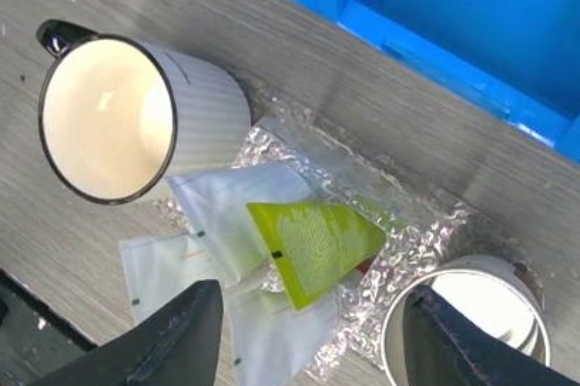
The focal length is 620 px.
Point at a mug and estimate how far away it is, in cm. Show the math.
Position in the image: (144, 117)
Opposite edges: (111, 203), (152, 45)
Apparent size = √((152 − 111)² + (203 − 45)²) = 163 px
True size ≈ 8.6 cm
Depth = focal length × true size ÷ apparent size = 620 × 8.6 ÷ 163 = 32.7 cm
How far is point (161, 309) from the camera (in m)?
0.12
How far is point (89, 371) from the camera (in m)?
0.09
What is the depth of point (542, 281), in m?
0.35
